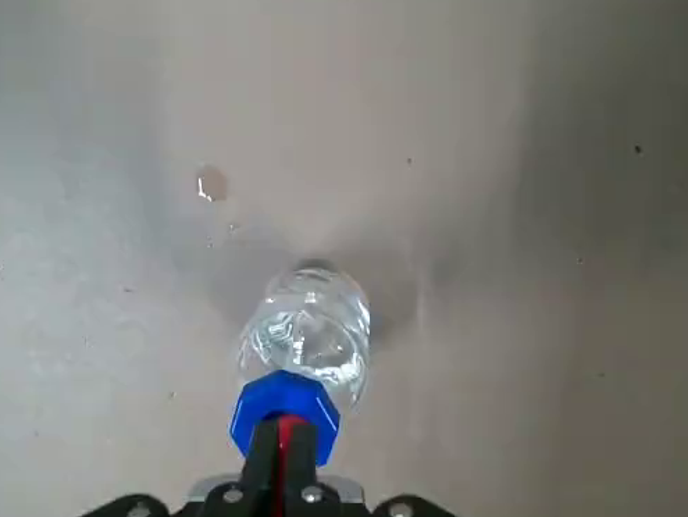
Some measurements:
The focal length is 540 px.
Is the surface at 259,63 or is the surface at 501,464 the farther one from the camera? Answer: the surface at 501,464
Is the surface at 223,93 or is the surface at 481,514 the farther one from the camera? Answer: the surface at 481,514
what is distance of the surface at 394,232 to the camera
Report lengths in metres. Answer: 0.265 meters
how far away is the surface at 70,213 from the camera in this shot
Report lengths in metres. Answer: 0.272 meters
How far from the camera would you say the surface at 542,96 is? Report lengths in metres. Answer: 0.246 meters
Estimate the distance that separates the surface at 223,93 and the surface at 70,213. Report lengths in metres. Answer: 0.103 meters
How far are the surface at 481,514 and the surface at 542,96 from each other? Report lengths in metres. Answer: 0.222 meters
